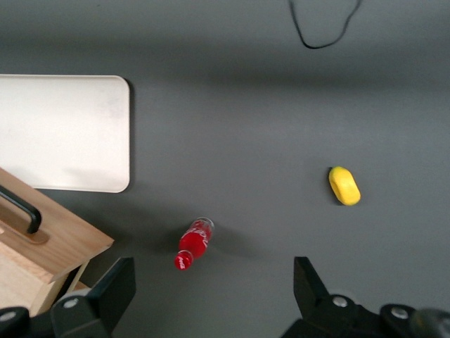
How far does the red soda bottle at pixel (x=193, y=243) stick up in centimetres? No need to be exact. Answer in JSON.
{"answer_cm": 19}
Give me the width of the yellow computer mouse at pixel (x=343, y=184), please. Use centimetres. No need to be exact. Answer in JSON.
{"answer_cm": 5}
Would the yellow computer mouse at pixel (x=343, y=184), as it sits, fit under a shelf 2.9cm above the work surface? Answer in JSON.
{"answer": false}
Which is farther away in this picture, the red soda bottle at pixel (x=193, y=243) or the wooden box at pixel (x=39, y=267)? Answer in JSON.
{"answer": "red soda bottle"}
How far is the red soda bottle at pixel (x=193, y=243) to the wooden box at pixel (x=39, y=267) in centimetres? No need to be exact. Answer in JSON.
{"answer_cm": 24}
